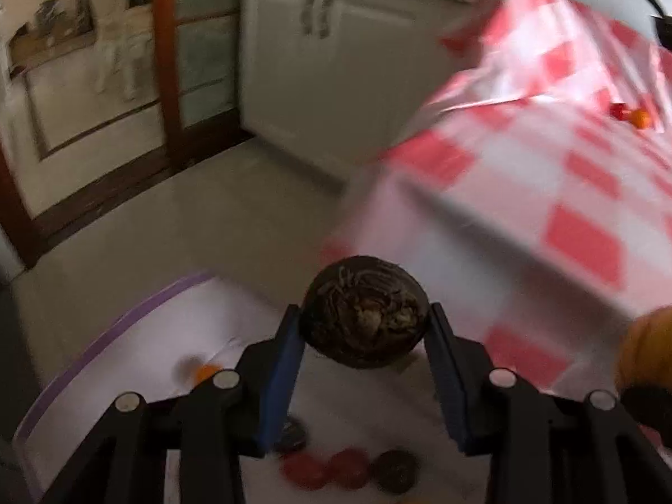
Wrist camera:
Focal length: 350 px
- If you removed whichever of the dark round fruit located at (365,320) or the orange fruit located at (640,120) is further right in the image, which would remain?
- the dark round fruit
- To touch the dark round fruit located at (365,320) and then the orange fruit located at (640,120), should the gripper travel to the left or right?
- right
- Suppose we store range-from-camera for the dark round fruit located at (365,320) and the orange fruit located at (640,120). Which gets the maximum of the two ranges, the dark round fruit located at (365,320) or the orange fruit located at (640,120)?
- the orange fruit
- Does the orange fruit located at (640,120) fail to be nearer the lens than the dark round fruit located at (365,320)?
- yes
